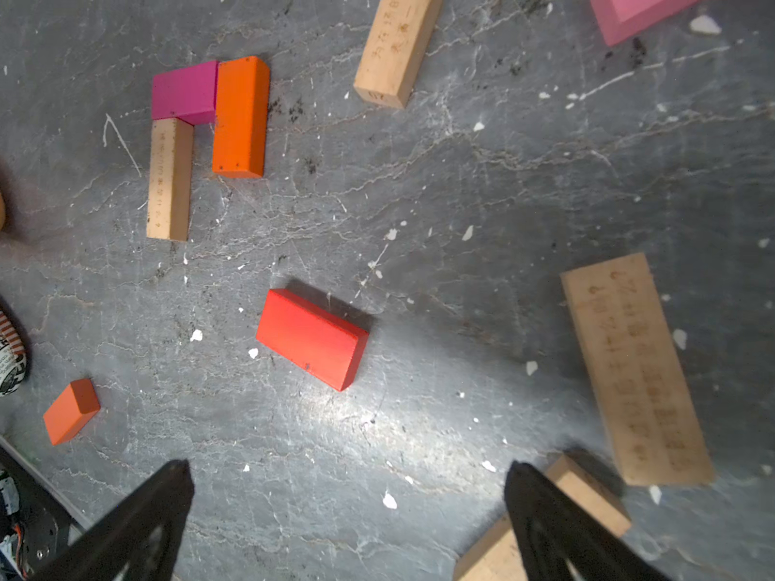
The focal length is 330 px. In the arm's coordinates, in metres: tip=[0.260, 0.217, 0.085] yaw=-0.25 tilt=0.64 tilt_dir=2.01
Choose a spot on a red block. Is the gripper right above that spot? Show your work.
Red block: pixel (311, 338)
Spot straight below the gripper: (420, 400)
Gap right in the picture ≈ -0.054 m
Gap up in the picture ≈ 0.027 m
Picture right, in the arm's axes = (cos(yaw), sin(yaw)) = (cos(-0.25), sin(-0.25)) = (0.969, -0.247)
Picture up, in the arm's axes = (-sin(yaw), cos(yaw)) = (0.247, 0.969)
Move = gap right * picture right + gap up * picture up = -0.054 * (0.969, -0.247) + 0.027 * (0.247, 0.969) = (-0.046, 0.040) m
New position = tip + move = (0.260, 0.217) + (-0.046, 0.040) = (0.214, 0.257) m
Distance to move = sqrt((-0.046)^2 + 0.040^2) = 0.061 m
Lined up (within 0.02 m)? 0.061 >= 0.02, so no
